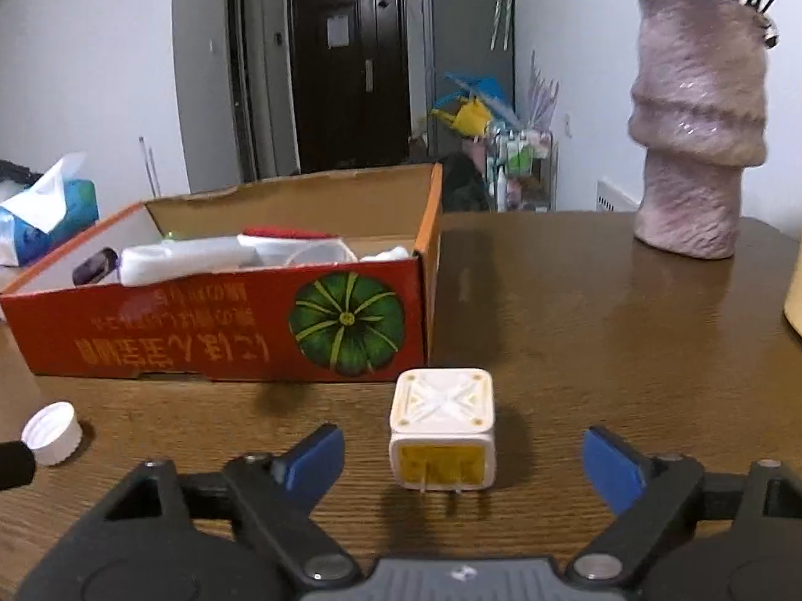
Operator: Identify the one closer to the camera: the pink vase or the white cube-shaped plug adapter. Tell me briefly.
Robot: The white cube-shaped plug adapter.
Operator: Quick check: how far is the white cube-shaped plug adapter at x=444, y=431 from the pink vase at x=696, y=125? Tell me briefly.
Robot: They're about 0.329 metres apart.
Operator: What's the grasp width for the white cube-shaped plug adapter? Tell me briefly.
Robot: Around 0.032 metres across.
